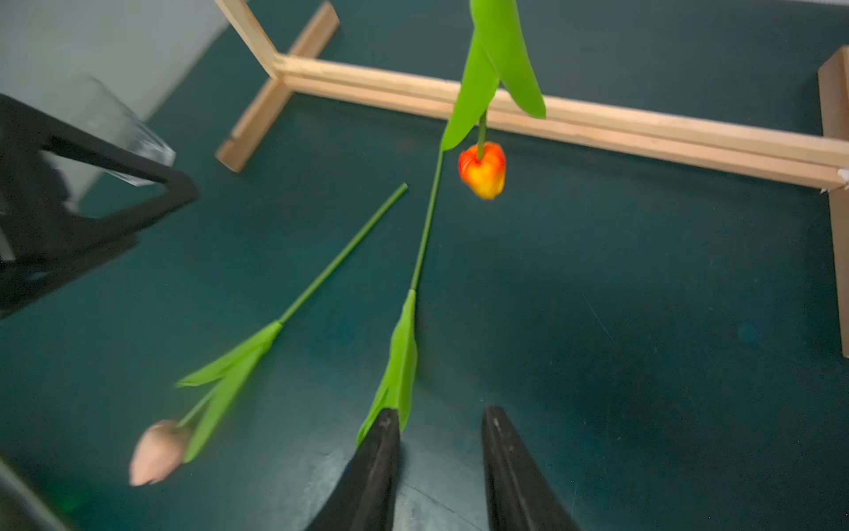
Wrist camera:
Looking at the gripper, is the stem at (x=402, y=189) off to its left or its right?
left

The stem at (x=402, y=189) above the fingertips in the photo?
yes

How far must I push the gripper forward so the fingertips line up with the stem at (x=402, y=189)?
0.273m

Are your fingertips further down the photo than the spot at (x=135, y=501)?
no

